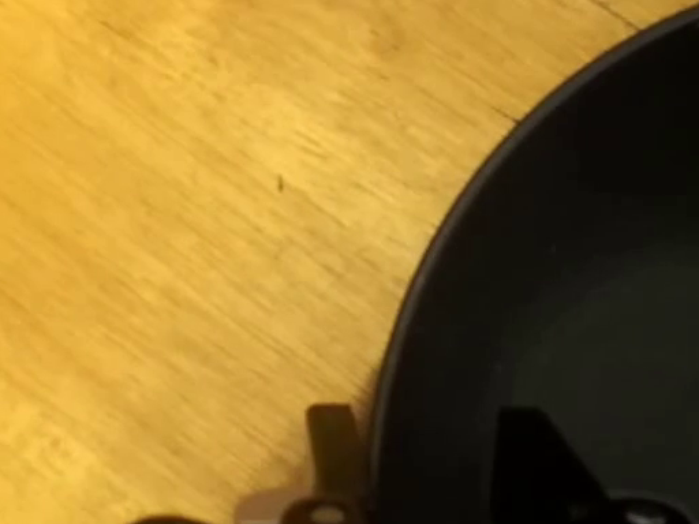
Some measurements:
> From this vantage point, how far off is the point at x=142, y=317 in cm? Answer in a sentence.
The distance from the camera to the point at x=142, y=317 is 22.6 centimetres.
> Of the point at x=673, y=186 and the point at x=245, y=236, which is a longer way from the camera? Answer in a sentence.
In terms of distance to the camera, between the point at x=673, y=186 and the point at x=245, y=236 the larger belongs to the point at x=245, y=236.
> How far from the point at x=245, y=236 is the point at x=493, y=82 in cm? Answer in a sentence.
The Euclidean distance from the point at x=493, y=82 to the point at x=245, y=236 measures 6.8 centimetres.
